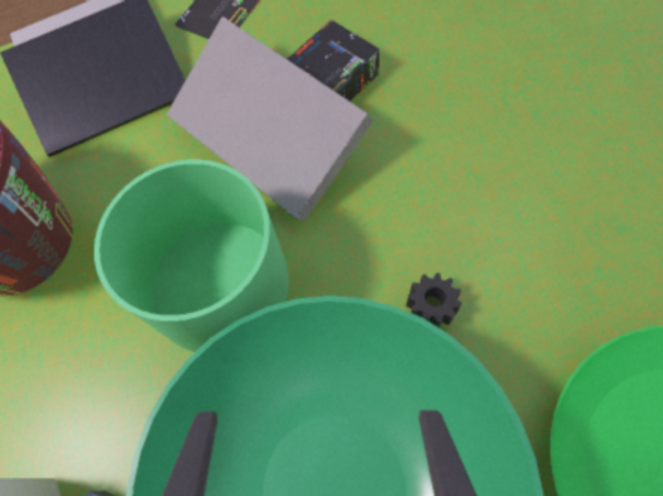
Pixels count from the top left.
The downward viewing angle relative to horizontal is 65 deg.
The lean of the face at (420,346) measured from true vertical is 27 deg.
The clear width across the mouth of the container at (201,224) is 91 millimeters.
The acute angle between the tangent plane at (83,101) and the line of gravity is 71 deg.
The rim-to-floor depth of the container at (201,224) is 72 millimeters.
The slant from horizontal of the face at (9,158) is 89 deg.
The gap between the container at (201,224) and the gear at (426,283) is 77 millimeters.
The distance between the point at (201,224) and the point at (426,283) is 159 millimeters.
